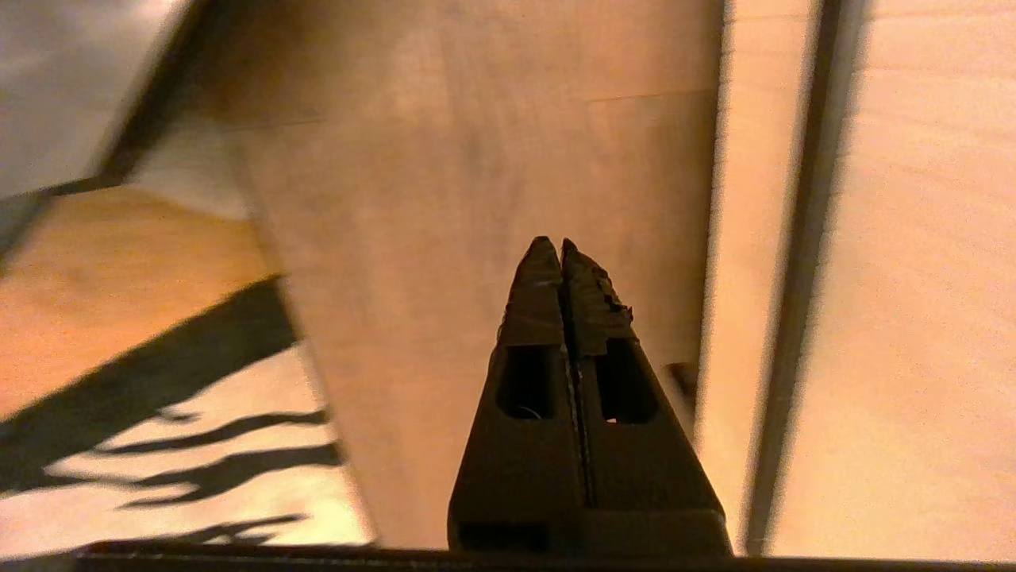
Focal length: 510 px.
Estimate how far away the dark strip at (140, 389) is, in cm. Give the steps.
Real span ≈ 8.2 cm
Edge pixels: (121, 355), (154, 415)
Apparent span = √((154 - 121)² + (415 - 355)²) = 68 px
Depth = focal length × real span / apparent span = 510 × 8.2 / 68 = 61.5 cm
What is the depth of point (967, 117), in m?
0.198
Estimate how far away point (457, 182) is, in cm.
52.7
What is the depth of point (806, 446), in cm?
33.7
